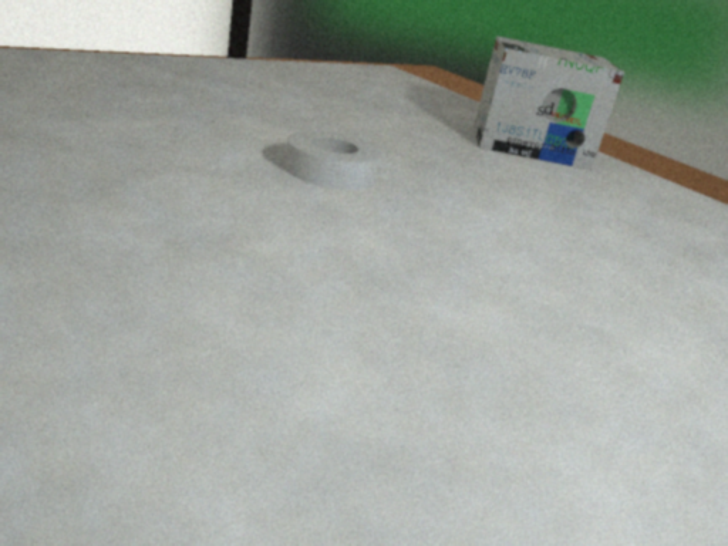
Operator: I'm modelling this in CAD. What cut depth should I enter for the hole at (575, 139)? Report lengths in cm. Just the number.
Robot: 2.3
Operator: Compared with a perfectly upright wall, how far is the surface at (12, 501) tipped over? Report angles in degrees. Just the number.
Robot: 90
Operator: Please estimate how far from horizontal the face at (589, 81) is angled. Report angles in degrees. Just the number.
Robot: 90
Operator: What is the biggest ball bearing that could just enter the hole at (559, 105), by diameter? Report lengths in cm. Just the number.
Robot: 2.8
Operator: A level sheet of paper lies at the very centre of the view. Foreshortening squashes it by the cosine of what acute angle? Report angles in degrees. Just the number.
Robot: 64
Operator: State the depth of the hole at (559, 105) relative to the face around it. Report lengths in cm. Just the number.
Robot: 1.2
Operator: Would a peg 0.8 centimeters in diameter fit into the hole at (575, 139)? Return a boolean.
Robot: true
